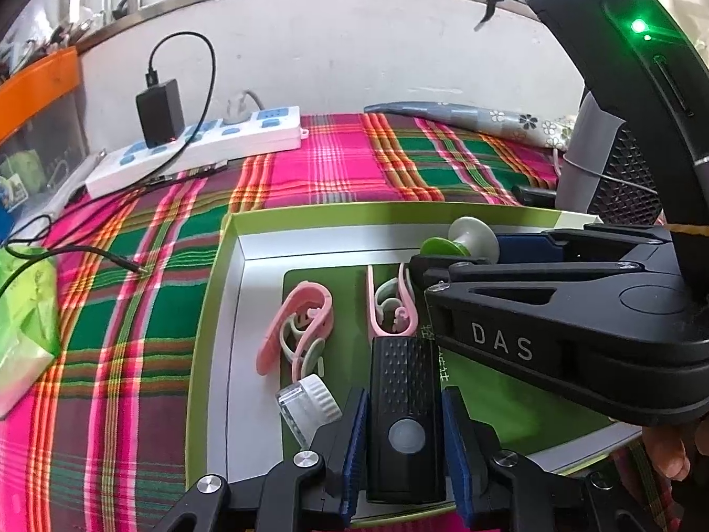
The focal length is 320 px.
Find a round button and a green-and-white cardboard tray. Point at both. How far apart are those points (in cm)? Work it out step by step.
Round button: pixel (406, 436), depth: about 10.3 cm
Green-and-white cardboard tray: pixel (234, 436), depth: about 11.5 cm
Gap across the image: about 7.2 cm
Depth gap = 11.5 - 10.3 = 1.2 cm
Distance = sqrt(gap across the image^2 + depth gap^2) = sqrt(7.2^2 + 1.2^2) = 7.3 cm
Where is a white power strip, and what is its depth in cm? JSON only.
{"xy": [270, 130], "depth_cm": 24.9}
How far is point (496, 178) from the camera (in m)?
0.276
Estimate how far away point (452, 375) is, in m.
0.146
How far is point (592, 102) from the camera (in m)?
0.161
